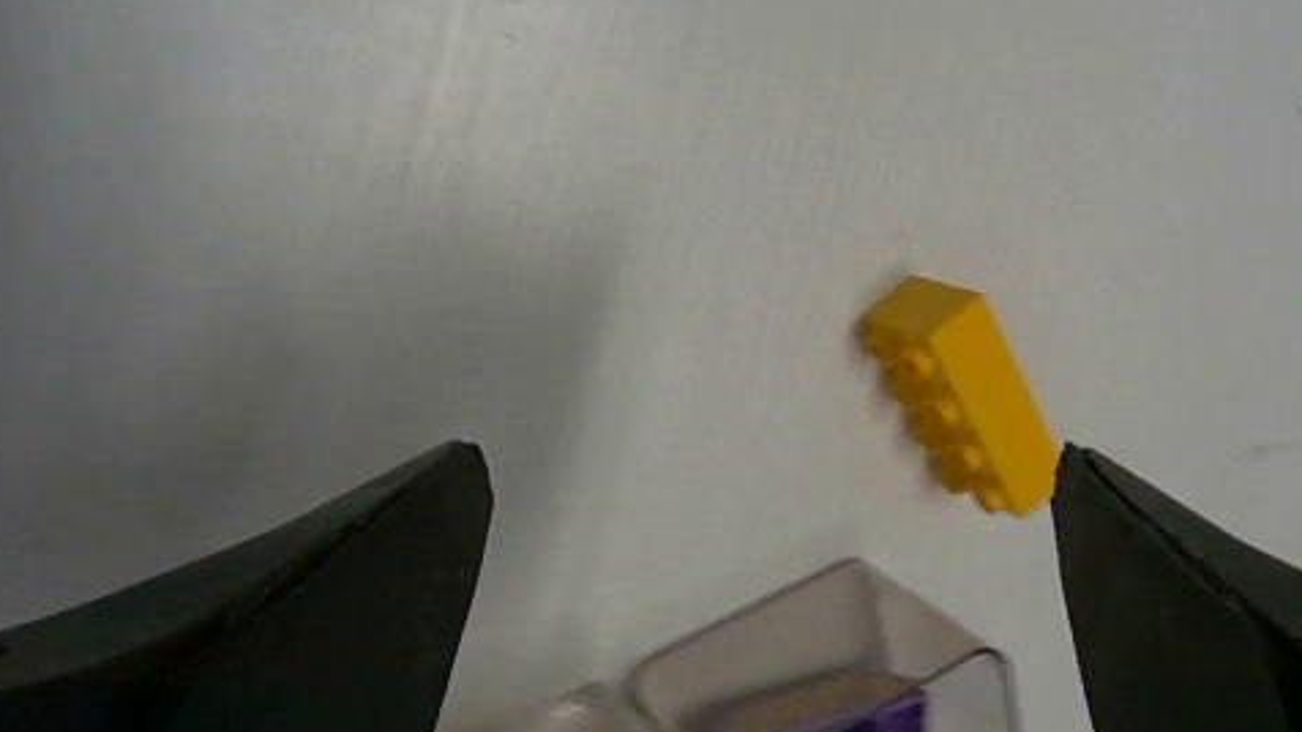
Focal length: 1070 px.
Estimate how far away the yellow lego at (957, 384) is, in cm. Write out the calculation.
True size ~ 6.9 cm
Edges: (904, 283), (1025, 512)
Size in pixels = sqrt((1025 - 904)**2 + (512 - 283)**2) = 259 px
Depth = focal length * true size / size in pixels = 1070 * 6.9 / 259 = 28.5 cm
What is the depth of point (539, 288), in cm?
24.2
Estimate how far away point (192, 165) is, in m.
0.205
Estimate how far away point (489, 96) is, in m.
0.229
